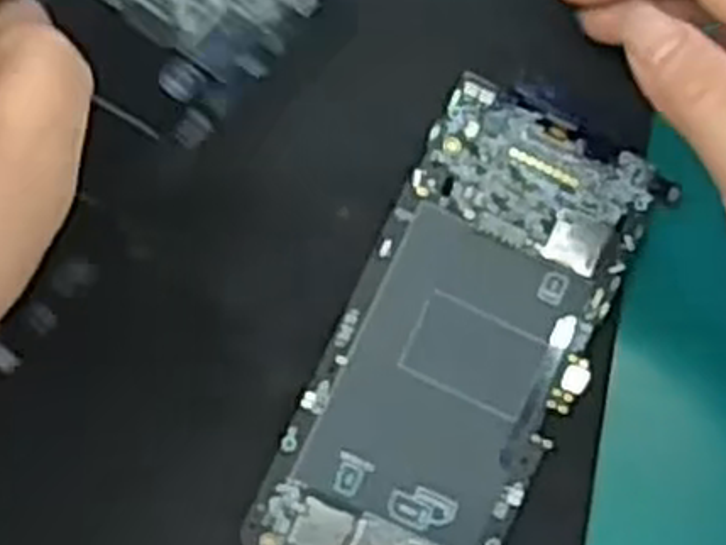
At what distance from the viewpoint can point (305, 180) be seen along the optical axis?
0.387 meters

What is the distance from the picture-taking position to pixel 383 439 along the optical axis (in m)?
0.378

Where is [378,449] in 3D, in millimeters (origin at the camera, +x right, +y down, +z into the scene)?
(5, 53, 378)

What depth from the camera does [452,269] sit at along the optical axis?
0.381m

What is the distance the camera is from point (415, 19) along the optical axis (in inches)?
15.45

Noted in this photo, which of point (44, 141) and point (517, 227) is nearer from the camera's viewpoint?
point (44, 141)

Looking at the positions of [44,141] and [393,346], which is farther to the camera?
[393,346]

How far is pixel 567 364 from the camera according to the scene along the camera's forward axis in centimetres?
38.3

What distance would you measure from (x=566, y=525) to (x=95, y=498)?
0.462ft

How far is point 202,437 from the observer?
38.1 centimetres

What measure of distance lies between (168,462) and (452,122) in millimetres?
133

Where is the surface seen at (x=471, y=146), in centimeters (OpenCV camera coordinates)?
(3.3, -3.9, 38.2)

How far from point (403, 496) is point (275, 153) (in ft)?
0.364

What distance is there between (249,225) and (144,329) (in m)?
0.044

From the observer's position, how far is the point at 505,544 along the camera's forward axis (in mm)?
379

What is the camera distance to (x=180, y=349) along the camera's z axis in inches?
15.04

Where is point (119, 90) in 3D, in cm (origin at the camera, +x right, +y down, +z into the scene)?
(-6.3, -4.7, 33.0)

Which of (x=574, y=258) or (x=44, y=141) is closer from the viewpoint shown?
(x=44, y=141)

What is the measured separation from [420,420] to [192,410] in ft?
0.225

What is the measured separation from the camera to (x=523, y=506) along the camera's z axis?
1.244 feet

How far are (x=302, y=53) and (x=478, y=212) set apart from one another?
73mm
